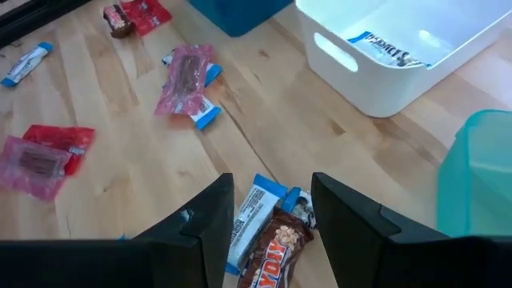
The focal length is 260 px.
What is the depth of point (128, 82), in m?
0.367
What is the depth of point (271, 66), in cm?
32.6
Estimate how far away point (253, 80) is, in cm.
32.1
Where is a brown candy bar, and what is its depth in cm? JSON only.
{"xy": [286, 234], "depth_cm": 20.8}
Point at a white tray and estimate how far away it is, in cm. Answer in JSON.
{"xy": [379, 86], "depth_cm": 22.4}
